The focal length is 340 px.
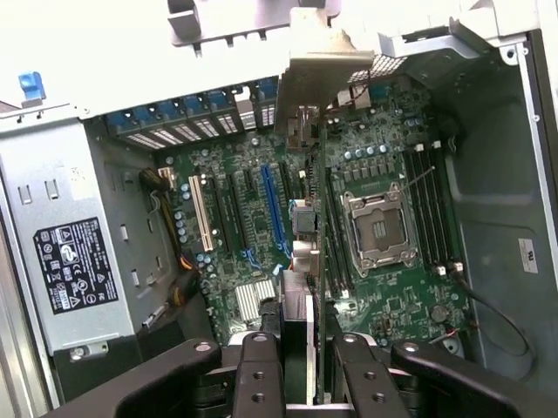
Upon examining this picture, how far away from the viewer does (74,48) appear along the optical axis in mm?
403

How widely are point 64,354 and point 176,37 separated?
0.351 meters

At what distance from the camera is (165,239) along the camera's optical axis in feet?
1.233

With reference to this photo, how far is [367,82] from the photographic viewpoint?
1.195 ft

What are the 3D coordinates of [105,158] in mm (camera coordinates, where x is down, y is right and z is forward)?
(-44, -137, 272)

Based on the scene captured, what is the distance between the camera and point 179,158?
393 mm

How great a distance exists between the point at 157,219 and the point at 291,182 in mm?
153

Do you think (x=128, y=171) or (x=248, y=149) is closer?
(x=128, y=171)

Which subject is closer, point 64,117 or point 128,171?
point 64,117

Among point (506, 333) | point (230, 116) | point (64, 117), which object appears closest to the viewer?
point (64, 117)

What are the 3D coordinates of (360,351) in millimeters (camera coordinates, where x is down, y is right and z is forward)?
(42, 25, 105)

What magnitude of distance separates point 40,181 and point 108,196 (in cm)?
4.7

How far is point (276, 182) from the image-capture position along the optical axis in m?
0.395

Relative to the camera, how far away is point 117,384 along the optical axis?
0.085 meters

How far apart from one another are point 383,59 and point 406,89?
0.278 feet

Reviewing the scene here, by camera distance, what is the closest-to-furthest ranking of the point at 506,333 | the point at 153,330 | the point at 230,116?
the point at 153,330
the point at 230,116
the point at 506,333

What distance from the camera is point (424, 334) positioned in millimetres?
410

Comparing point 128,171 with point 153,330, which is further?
point 128,171

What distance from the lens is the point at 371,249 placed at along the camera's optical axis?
40.0cm

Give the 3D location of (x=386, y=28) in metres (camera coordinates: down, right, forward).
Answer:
(-0.142, 0.083, 0.260)

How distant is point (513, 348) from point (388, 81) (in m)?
0.309

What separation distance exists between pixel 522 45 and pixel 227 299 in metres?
0.361

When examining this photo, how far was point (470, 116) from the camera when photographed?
0.336m
